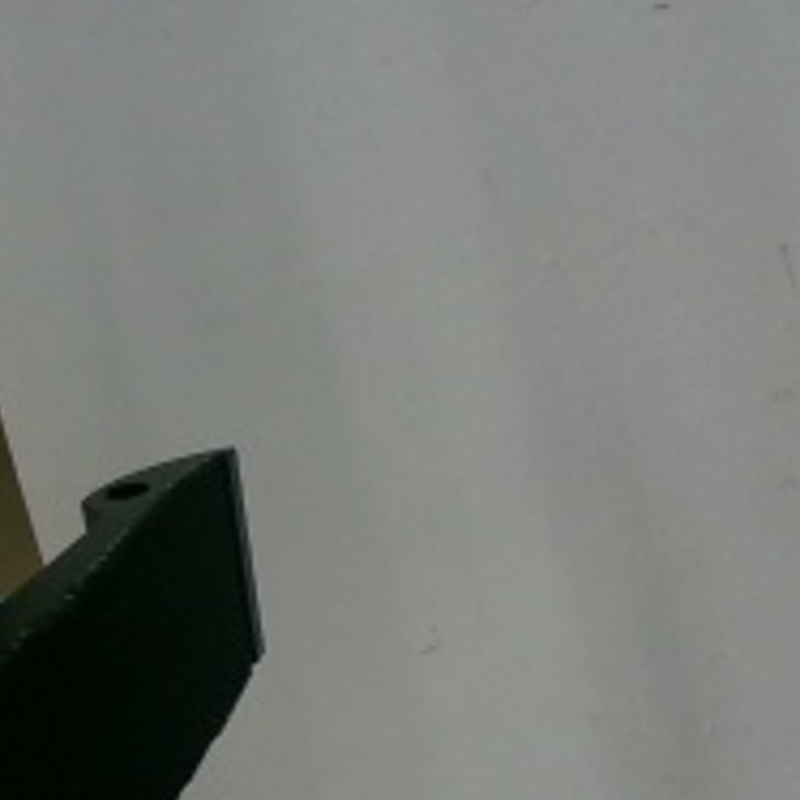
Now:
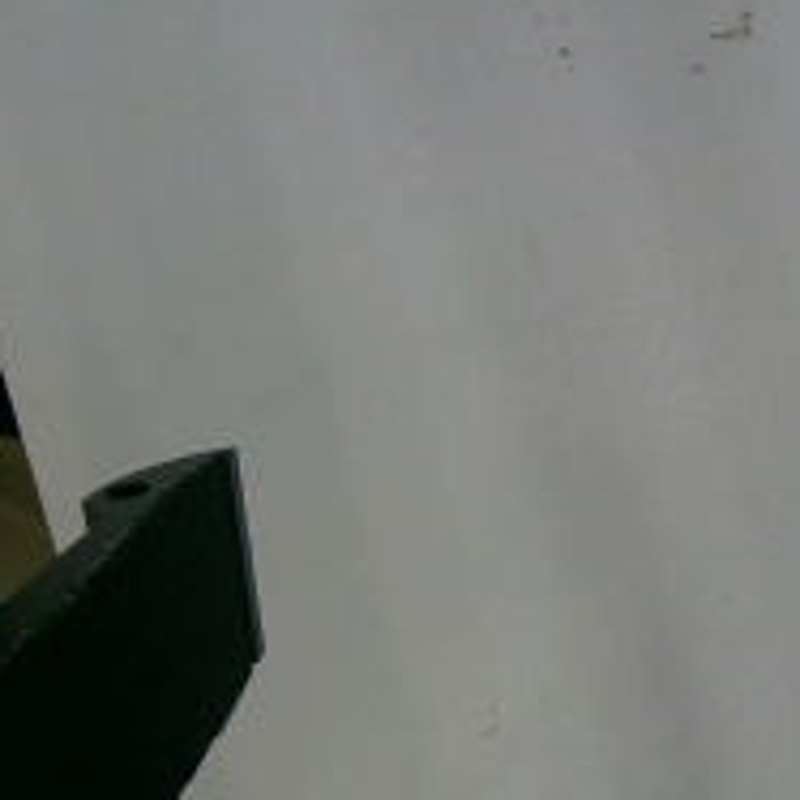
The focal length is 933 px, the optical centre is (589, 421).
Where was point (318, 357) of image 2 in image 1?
[275, 280]
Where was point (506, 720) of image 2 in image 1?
[447, 640]
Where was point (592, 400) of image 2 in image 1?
[542, 332]
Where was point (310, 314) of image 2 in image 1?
[267, 238]
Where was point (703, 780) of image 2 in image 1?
[635, 704]
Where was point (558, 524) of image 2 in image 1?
[504, 452]
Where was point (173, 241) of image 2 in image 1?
[134, 161]
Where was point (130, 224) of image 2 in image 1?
[92, 142]
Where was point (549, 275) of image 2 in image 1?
[505, 208]
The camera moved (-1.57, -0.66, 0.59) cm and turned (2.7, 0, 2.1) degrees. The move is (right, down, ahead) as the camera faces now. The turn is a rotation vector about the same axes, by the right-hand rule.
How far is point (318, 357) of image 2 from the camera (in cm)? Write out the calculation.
Same point in image 1: (275, 280)
Lens distortion: small
Without the rotation = (275, 280) rotated by (-2.7, 0, -2.1) degrees = (273, 336)
Parallax in x = 273 - 318 = -45 px
Pixels from centre = 273 - 589 = -316 px
Depth = (focal length × move right - pixels from centre × move ahead) / parallax = (933 × (-1.57) - (-316) × 0.59) / (-45) = (-1464.81 - (-186.44)) / (-45) = -1278.37 / (-45) = 28.4 cm
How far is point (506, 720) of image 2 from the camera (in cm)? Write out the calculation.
Same point in image 1: (447, 640)
Lens distortion: small
Without the rotation = (447, 640) rotated by (-2.7, 0, -2.1) degrees = (454, 692)
Parallax in x = 454 - 506 = -52 px
Pixels from centre = 454 - 589 = -135 px
Depth = (focal length × move right - pixels from centre × move ahead) / parallax = (933 × (-1.57) - (-135) × 0.59) / (-52) = (-1464.81 - (-79.65)) / (-52) = -1385.16 / (-52) = 26.6 cm
